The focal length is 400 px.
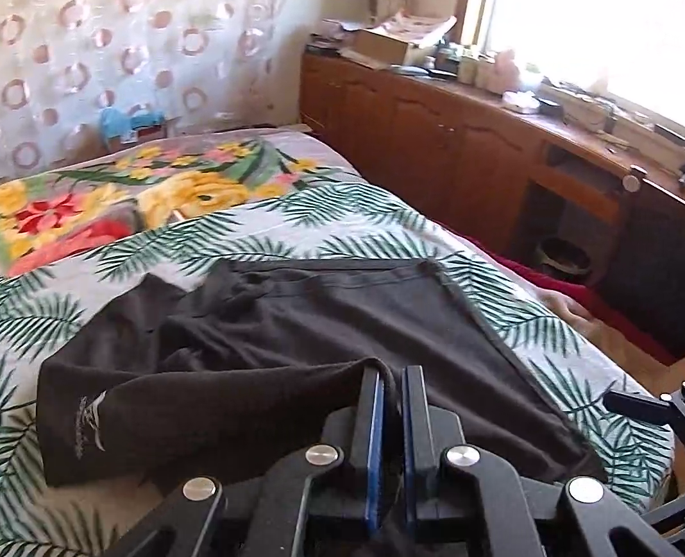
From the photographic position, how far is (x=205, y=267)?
0.33m

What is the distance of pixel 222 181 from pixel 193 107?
1.01 m

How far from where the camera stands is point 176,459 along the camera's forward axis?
0.574 ft

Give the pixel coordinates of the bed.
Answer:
(18, 519)

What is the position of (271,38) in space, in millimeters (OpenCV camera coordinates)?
(-401, -1226, 1763)

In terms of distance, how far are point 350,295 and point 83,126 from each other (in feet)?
6.11

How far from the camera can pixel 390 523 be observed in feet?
0.56

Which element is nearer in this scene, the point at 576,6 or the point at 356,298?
the point at 356,298

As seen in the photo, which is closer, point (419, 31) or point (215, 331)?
point (215, 331)

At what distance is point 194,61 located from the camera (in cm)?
163.1

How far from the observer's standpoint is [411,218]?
0.43m

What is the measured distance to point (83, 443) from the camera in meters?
0.17

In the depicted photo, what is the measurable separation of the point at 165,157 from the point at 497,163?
3.697 feet

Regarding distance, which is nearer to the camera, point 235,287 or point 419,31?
point 235,287

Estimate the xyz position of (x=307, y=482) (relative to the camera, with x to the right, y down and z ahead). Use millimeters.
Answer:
(-8, 41, 72)

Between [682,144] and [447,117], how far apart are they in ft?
2.95

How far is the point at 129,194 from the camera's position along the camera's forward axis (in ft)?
3.09

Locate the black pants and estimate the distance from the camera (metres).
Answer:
[301,326], 0.279 metres

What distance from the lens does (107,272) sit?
315 millimetres
